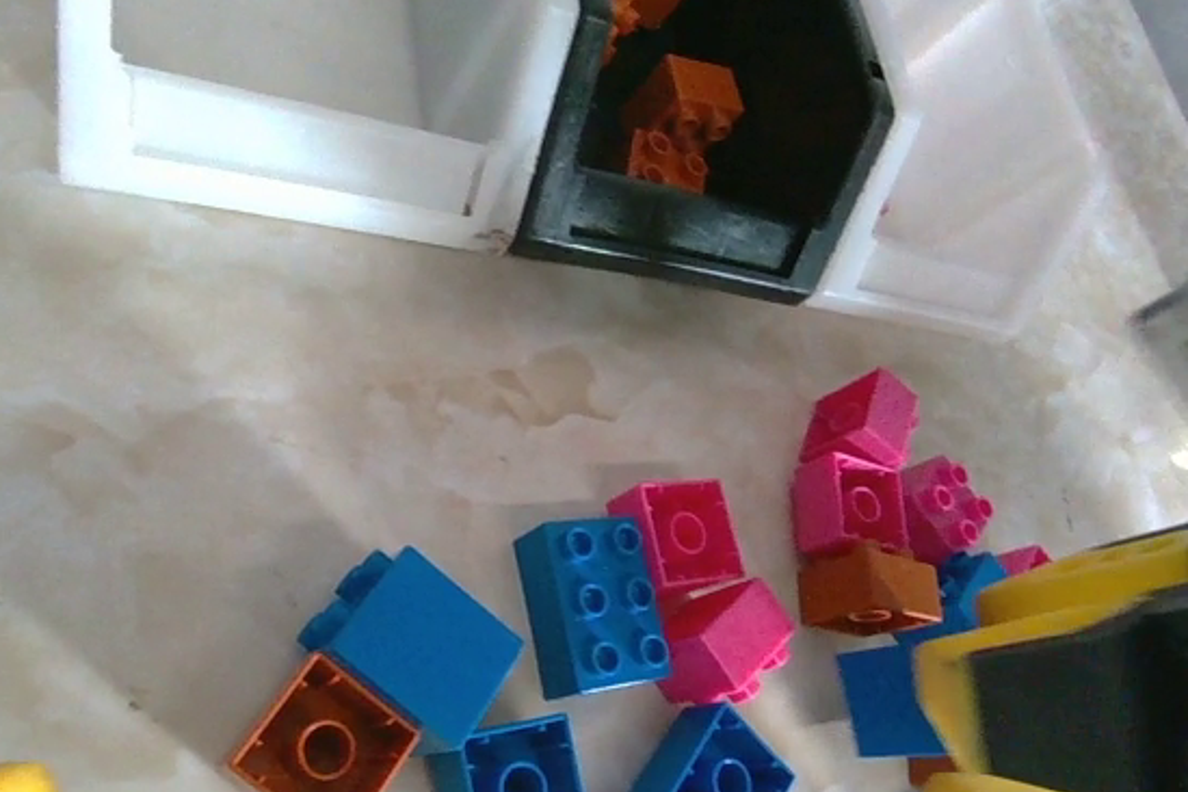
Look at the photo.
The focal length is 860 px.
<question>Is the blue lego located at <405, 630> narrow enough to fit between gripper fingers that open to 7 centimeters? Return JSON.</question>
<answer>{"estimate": true}</answer>
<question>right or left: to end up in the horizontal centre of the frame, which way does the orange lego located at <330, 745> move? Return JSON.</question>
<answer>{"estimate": "right"}</answer>
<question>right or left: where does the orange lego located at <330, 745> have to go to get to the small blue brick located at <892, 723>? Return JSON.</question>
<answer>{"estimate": "right"}</answer>
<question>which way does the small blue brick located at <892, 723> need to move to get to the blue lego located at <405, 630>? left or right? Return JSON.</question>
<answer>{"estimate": "left"}</answer>
